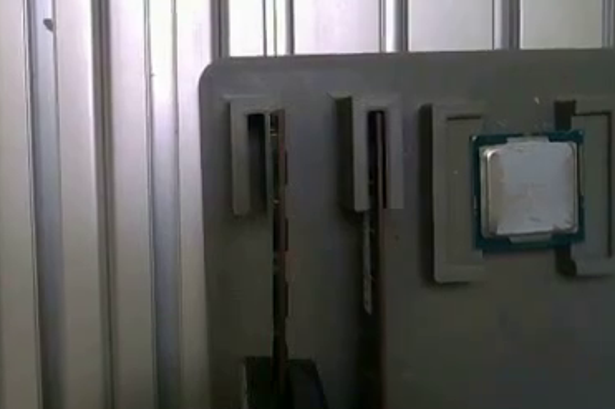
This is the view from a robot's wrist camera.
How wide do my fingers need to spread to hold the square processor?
35 millimeters
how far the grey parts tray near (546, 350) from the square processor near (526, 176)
63 millimeters
